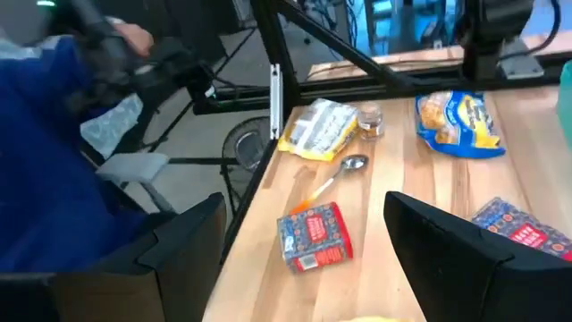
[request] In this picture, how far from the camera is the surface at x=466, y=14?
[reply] About 45.4 cm from the camera.
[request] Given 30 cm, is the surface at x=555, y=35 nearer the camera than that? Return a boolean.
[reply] false
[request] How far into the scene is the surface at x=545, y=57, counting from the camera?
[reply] Looks like 49.5 cm.
